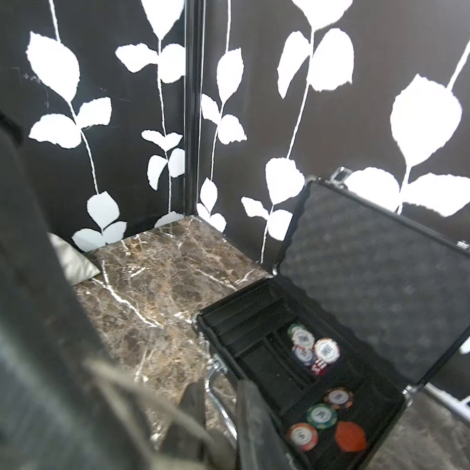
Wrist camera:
**Question:** What's the approach distance from the fingertips to the black case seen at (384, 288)? Report lengths in inches. Return JSON.
**Answer:** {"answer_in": 10.8}

**Question:** Looking at this frame, should the TCP go left to align with the black case? Return JSON.
**Answer:** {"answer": false}

